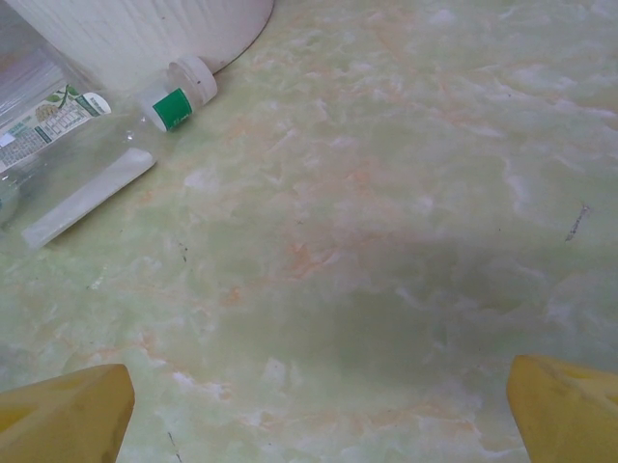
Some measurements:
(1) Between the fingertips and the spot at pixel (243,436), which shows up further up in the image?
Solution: In the image, the fingertips appear further up.
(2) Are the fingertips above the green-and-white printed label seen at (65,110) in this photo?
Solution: No.
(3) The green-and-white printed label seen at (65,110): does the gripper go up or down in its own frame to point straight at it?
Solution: Move the gripper up.
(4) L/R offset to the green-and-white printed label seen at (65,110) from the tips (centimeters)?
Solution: Approximately 18.4 cm to the left.
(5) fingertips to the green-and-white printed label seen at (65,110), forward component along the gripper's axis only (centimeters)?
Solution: 21.9 cm more.
